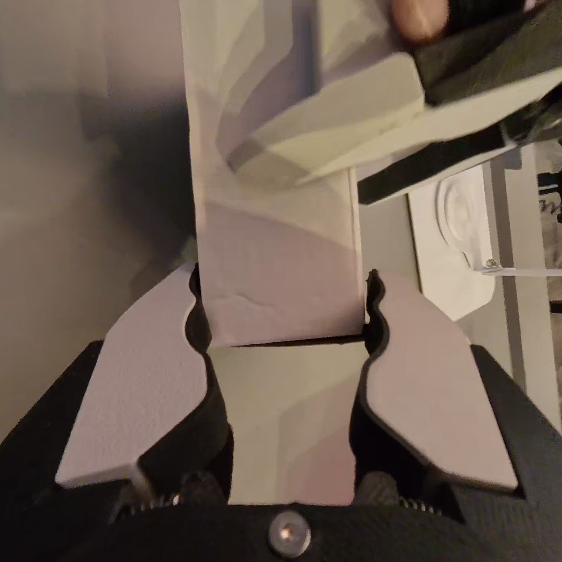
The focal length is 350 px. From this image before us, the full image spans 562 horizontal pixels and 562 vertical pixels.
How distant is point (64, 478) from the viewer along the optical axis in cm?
5.9

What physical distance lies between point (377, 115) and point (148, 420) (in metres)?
0.09

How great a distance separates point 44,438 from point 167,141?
0.548 feet

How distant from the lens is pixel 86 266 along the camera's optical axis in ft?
0.54

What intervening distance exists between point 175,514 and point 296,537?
0.060 feet

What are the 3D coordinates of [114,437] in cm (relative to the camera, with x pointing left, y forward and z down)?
(3.1, 6.5, 3.0)

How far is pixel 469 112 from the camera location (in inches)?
3.74

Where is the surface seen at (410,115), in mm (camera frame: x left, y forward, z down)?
(-32, 87, -41)

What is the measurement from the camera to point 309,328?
0.11m

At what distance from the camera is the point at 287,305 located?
0.11 m

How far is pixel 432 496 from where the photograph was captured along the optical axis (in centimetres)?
6.1

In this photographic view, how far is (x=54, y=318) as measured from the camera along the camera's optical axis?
0.512 feet

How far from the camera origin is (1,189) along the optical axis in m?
0.15

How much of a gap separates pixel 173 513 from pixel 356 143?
9.1 centimetres

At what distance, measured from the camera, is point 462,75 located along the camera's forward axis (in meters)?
0.08

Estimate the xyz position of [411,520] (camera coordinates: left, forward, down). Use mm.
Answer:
(-19, 49, 35)
